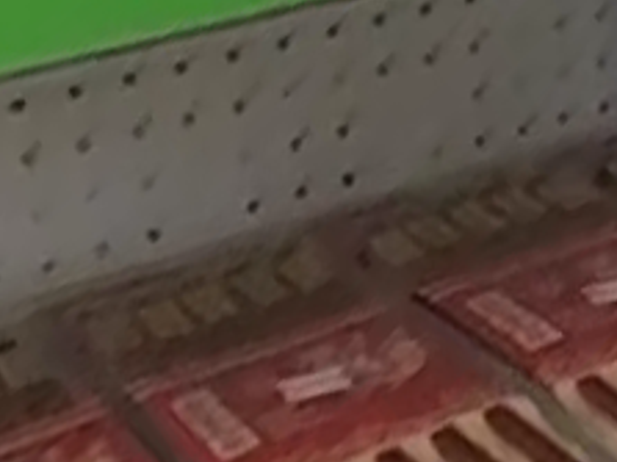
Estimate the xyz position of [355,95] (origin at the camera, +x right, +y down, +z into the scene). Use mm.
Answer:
(22, -63, 794)

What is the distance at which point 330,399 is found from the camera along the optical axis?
59.2cm

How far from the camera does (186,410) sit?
0.596m

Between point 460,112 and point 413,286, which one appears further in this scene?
point 460,112

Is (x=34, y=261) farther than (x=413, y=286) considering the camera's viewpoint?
Yes

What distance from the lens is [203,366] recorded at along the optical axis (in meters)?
0.625

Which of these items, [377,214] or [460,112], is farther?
[460,112]

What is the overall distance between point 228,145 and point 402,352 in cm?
19.8

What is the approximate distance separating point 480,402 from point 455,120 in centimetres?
26.0

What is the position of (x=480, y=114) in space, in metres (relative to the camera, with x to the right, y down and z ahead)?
(0.083, -0.057, 0.824)

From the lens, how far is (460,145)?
0.821 m

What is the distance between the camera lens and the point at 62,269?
76.1 centimetres

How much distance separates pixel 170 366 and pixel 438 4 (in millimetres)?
254

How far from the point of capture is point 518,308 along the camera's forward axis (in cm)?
63.6

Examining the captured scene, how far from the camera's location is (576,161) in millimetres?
755

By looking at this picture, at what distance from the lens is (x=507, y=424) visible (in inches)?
22.47

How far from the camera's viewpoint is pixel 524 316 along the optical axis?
2.063 ft

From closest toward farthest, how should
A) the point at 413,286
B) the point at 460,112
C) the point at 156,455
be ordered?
the point at 156,455 → the point at 413,286 → the point at 460,112

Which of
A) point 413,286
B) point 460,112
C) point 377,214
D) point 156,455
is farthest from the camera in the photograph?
point 460,112

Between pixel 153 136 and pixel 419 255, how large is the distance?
0.465 feet

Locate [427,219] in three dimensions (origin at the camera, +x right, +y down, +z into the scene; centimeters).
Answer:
(5.1, -0.5, 72.6)

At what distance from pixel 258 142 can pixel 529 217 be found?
13.8 centimetres
